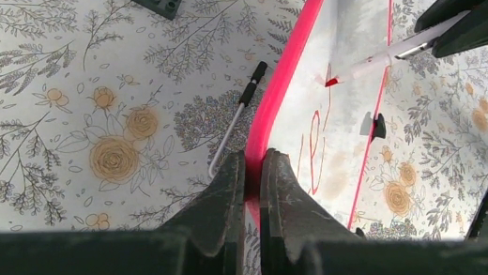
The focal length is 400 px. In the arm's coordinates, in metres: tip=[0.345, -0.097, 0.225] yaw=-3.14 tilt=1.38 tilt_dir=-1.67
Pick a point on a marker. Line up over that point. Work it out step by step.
Marker: at (419, 42)
Where the gripper would land: (132, 247)
Offset right in the image ≈ 0.080 m
Offset up in the image ≈ 0.073 m
Image right, in the arm's axes = (cos(yaw), sin(yaw)) = (cos(-3.14), sin(-3.14)) = (-1.000, -0.002)
Image up, in the arm's axes = (-sin(yaw), cos(yaw)) = (0.002, -1.000)
Move = offset right × image right + offset up × image up = 0.080 × (-1.000, -0.002) + 0.073 × (0.002, -1.000) = (-0.080, -0.073) m
New position = tip + move = (0.345, -0.097) + (-0.080, -0.073) = (0.265, -0.170) m
Distance to move = √((-0.080)² + (-0.073)²) = 0.108 m
Lined up to begin with (within 0.02 m)? 0.108 ≥ 0.02, so no
